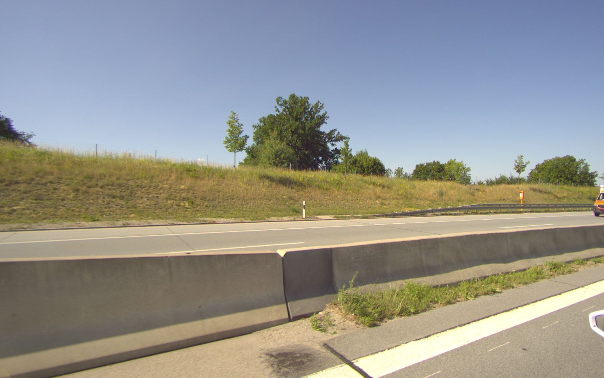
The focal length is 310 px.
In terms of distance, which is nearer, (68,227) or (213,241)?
(213,241)

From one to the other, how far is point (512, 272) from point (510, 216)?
1983 centimetres

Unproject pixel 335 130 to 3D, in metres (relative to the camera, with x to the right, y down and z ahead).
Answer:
(6.78, -12.55, 66.59)

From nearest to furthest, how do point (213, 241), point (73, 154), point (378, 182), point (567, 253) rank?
point (567, 253) → point (213, 241) → point (73, 154) → point (378, 182)

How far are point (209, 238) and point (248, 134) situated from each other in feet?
52.7

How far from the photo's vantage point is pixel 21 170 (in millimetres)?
17343

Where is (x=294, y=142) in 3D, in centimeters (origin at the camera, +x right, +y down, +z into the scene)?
(-218, -1061, 6976)

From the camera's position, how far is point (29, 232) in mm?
10771

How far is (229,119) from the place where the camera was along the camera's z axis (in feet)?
81.6

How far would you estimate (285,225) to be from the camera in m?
14.2

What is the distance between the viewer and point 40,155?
20.1 metres

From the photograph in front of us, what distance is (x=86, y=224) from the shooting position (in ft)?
44.9

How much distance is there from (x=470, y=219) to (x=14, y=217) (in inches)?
946

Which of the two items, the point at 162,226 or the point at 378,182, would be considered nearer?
the point at 162,226

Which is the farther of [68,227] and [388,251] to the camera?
[68,227]

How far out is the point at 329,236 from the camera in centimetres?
1126

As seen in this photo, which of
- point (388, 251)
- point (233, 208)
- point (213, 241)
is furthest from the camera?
point (233, 208)

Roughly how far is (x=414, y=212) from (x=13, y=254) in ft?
77.0

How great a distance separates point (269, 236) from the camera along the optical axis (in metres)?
11.0

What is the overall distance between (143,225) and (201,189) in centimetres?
801

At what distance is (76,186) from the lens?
57.5ft

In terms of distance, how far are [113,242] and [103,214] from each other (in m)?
8.55

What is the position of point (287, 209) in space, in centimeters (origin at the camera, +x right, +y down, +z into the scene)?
(-117, 124, 2147)
